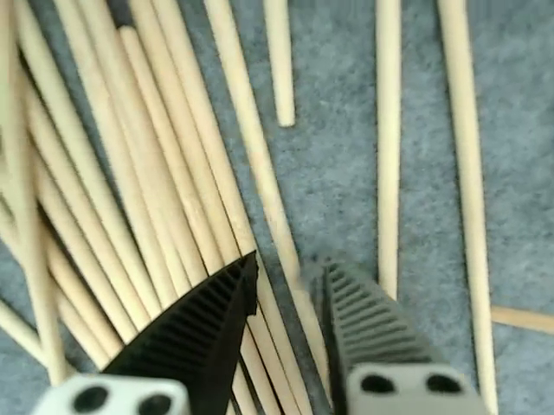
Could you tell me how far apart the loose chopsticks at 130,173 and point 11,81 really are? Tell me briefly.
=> Roughly 34 millimeters.
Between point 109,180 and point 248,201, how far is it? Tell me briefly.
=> It's about 39 millimeters.
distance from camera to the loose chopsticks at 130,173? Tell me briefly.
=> It's about 107 millimeters away.
